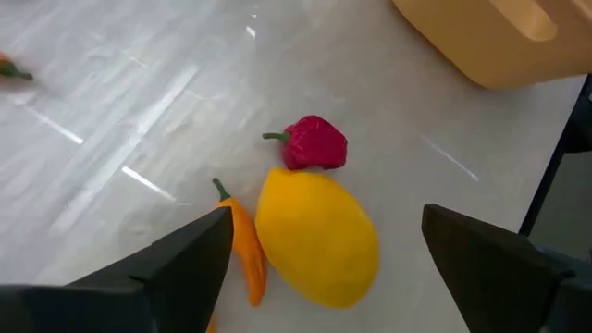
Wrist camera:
Q: State the up/down offset of the yellow rounded fruit from the gripper's pointing line in the gripper frame. (in meters)
A: down 0.005
Q: Sideways, where's the slim orange pepper seen at (247,248) compared to the fingertips (meters)?
A: left 0.034
Q: Determine if the end effector, advanced 0.05 m along its pointing direction, would still be short of the slim orange pepper seen at (247,248). Yes or no?
A: No.
Q: How far is the yellow rounded fruit in front of your fingers, counting only the direction they point (meters)? Number only.
A: 0.008
Q: Where is the yellow rounded fruit left-right relative to the gripper fingers, and how far (meters)?
A: left 0.004
